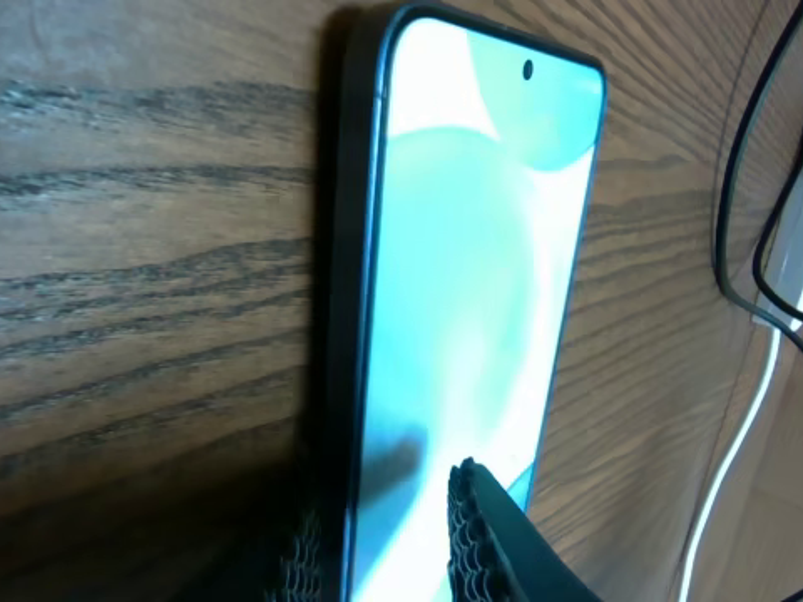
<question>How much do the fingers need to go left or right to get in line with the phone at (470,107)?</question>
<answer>Right by 1.6cm</answer>
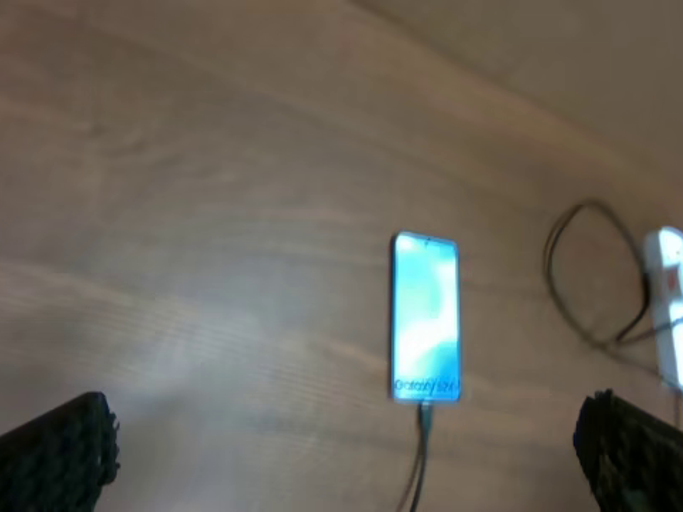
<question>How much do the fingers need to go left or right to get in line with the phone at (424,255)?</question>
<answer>Right by 8.6cm</answer>
